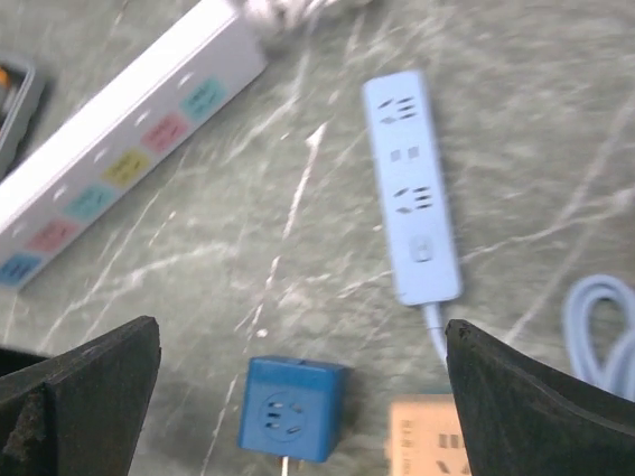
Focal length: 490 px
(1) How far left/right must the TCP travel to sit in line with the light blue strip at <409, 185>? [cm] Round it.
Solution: Right: 7 cm
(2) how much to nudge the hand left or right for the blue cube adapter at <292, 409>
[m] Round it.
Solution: Left: 0.01 m
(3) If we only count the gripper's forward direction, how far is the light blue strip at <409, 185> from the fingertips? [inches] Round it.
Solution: 7 in
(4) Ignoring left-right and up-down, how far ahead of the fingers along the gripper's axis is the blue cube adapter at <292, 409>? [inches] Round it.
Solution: 2 in
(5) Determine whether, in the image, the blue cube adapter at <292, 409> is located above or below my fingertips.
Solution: Below
